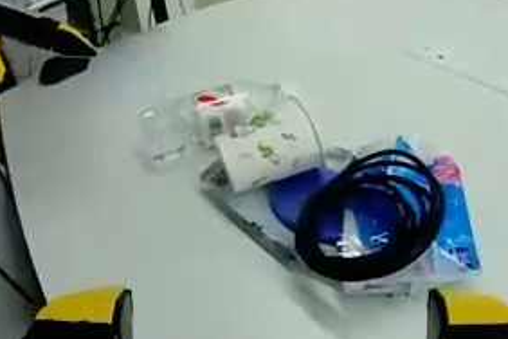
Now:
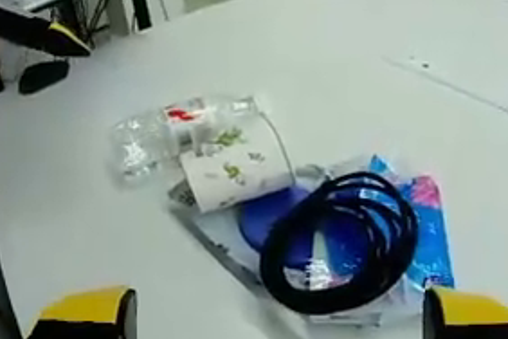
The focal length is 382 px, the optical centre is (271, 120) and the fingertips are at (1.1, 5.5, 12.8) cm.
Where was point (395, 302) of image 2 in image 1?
[425, 269]
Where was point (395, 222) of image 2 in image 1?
[423, 197]
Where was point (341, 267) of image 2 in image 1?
[372, 240]
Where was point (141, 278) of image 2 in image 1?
[169, 259]
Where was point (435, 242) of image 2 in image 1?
[458, 217]
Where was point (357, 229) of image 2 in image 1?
[387, 204]
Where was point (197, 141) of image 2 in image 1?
[227, 125]
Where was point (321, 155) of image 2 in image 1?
[346, 139]
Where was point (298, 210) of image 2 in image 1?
[327, 188]
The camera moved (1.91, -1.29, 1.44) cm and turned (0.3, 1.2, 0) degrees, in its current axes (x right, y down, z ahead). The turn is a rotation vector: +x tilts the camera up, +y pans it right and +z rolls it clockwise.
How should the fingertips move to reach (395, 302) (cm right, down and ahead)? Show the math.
Match in image 1: (425, 269)
Lens distortion: too large to triangulate
Depth by eye ≈ 21.1 cm
Right of the camera ≈ 7.8 cm
Down from the camera ≈ 11.4 cm
Offset = (right, down, depth) - fingertips = (7.8, 11.4, 21.1) - (1.1, 5.5, 12.8) = (6.7, 5.9, 8.3) cm
If I closed now, would that point be between the fingertips? no
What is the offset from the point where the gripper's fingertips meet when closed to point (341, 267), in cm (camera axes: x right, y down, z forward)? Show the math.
Match in image 1: (372, 240)
Lens distortion: too large to triangulate
Depth by eye ≈ 25.6 cm
Right of the camera ≈ 5.0 cm
Down from the camera ≈ 10.5 cm
Offset = (right, down, depth) - fingertips = (5.0, 10.5, 25.6) - (1.1, 5.5, 12.8) = (3.9, 5.0, 12.8) cm
If I closed now, would that point be between the fingertips? no
